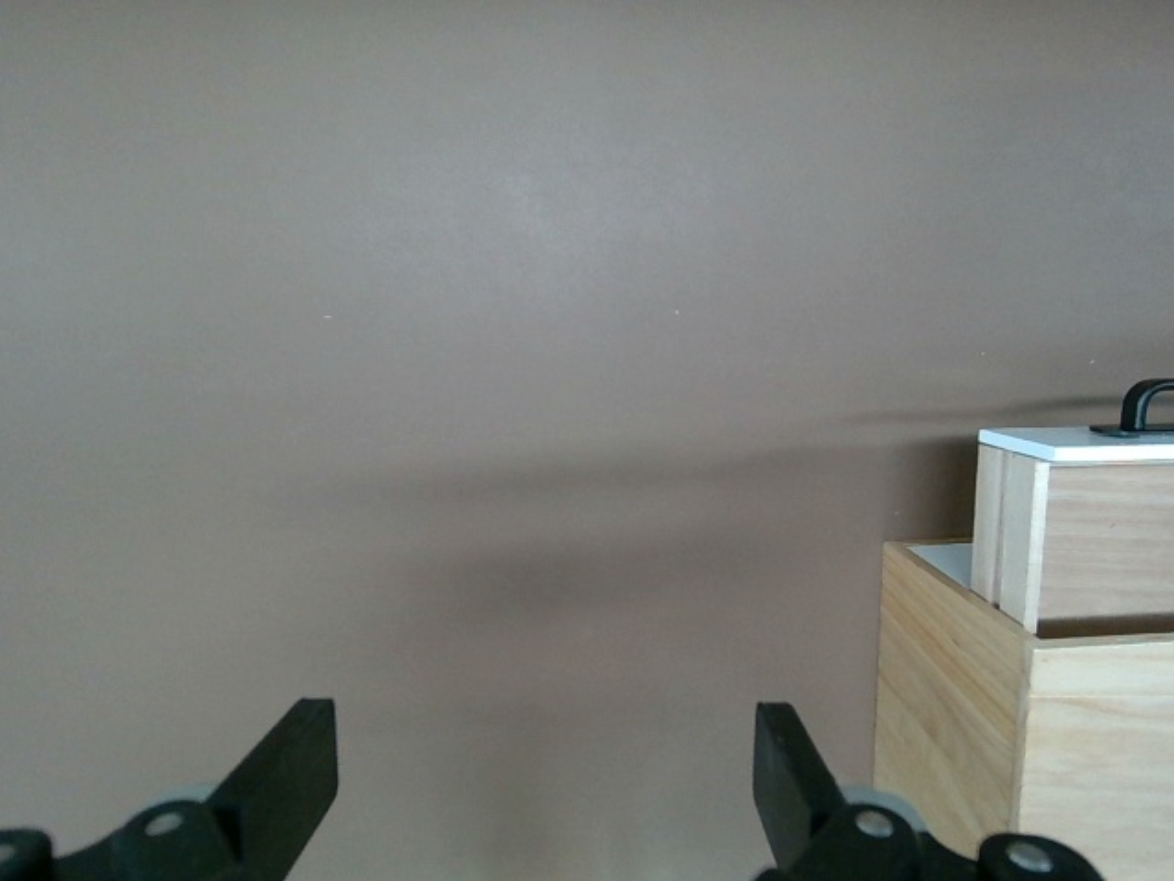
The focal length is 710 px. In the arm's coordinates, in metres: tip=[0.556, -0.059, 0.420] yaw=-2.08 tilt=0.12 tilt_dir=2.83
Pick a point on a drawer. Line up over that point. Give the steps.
Drawer: pixel (1083, 533)
Spot straight below the gripper: (566, 416)
Gap right in the image ~ 0.311 m
Gap up in the image ~ -0.051 m
Image right, in the arm's axes = (cos(yaw), sin(yaw)) = (cos(-2.08), sin(-2.08)) = (-0.487, -0.873)
Image up, in the arm's axes = (-sin(yaw), cos(yaw)) = (0.873, -0.487)
Move = gap right * image right + gap up * image up = 0.311 * (-0.487, -0.873) + (-0.051) * (0.873, -0.487) = (-0.196, -0.247) m
Goal = tip + move = (0.556, -0.059) + (-0.196, -0.247) = (0.360, -0.306) m
Length of the move = sqrt((-0.196)**2 + (-0.247)**2) = 0.315 m
Lined up already (within 0.02 m)? 0.315 >= 0.02, so no
